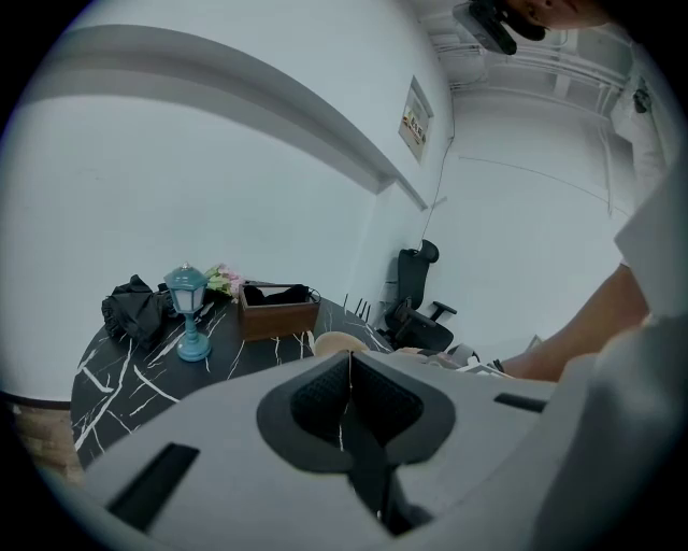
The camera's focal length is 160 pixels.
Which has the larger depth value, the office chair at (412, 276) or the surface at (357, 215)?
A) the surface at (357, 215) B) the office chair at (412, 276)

B) the office chair at (412, 276)

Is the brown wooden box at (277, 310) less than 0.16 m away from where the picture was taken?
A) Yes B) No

B) No

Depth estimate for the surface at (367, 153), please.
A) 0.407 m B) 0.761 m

B) 0.761 m

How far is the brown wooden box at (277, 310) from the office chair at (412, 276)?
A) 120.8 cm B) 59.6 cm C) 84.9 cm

A) 120.8 cm

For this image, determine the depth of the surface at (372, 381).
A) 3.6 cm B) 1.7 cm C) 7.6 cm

C) 7.6 cm

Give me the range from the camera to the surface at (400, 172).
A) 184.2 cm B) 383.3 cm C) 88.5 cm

C) 88.5 cm

